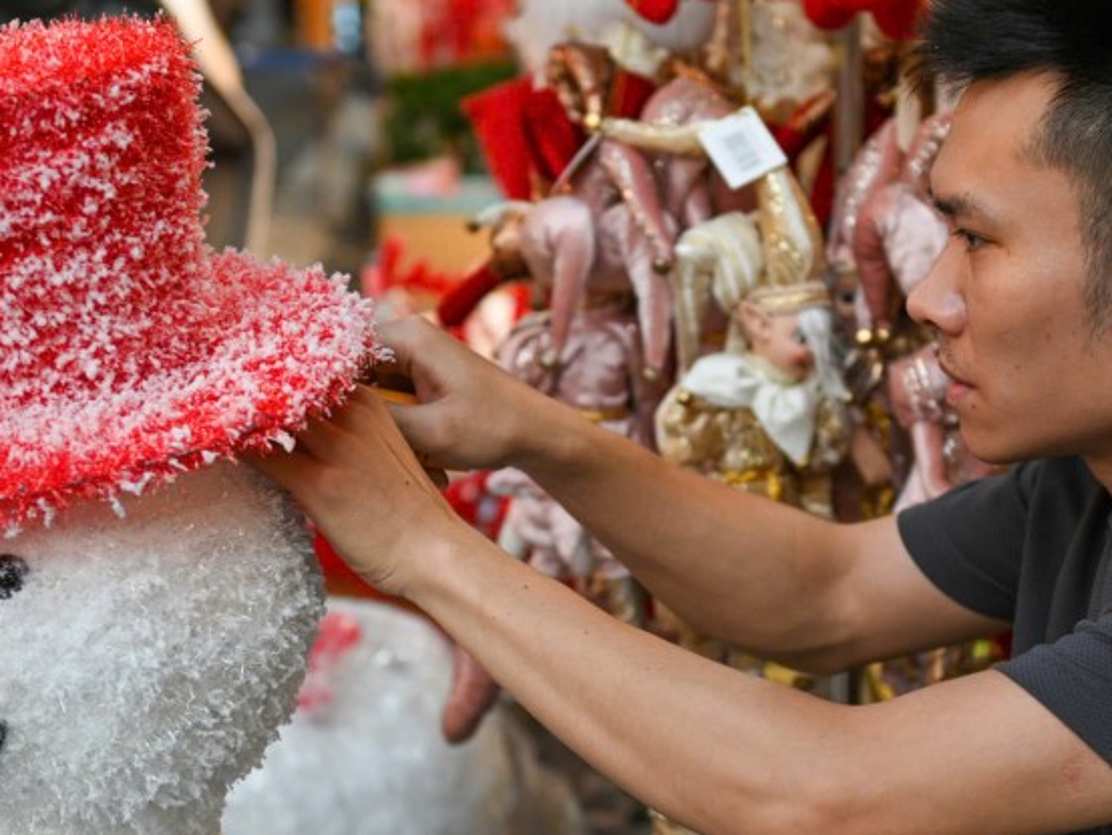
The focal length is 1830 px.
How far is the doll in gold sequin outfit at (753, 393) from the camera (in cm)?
214.8
